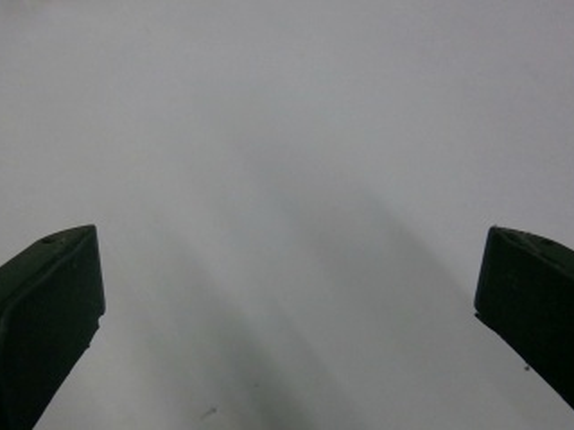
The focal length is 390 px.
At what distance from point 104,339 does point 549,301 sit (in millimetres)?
142

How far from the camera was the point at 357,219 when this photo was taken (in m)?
0.18

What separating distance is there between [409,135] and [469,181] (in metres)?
0.04

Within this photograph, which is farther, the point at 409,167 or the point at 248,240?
the point at 409,167

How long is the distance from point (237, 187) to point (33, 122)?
11.0cm

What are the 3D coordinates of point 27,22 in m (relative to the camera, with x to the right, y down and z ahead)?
(-0.153, -0.114, 0.217)

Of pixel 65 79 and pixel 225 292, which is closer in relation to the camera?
pixel 225 292

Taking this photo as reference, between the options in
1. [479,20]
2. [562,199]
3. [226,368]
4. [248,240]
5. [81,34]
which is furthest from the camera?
[479,20]

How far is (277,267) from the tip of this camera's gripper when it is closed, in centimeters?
5.6

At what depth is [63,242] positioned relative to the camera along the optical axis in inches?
2.97

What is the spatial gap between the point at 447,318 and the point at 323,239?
5.9cm

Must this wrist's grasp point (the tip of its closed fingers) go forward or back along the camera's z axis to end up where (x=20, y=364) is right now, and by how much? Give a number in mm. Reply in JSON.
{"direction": "back", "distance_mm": 56}

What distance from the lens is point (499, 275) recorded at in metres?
0.09

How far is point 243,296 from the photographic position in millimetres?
159

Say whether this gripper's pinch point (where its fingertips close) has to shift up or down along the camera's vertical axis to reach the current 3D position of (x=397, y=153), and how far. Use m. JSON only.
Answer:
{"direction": "up", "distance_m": 0.037}

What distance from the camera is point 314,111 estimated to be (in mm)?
205

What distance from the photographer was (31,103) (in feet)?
0.63

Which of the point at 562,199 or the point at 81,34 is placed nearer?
the point at 562,199

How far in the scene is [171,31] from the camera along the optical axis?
8.75 inches

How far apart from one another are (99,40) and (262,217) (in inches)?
5.73

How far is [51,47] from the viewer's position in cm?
20.9

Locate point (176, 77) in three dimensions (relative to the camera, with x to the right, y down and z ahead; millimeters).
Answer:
(-60, -75, 207)

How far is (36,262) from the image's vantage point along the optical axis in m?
0.07

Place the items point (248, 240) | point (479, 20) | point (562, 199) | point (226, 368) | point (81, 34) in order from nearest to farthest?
point (226, 368) → point (248, 240) → point (562, 199) → point (81, 34) → point (479, 20)

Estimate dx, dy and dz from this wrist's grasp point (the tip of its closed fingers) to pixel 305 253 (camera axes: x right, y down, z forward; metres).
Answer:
(0.008, 0.010, 0.057)

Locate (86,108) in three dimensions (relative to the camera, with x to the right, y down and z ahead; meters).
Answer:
(-0.103, -0.055, 0.193)

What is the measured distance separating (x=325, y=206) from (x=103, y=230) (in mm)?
100
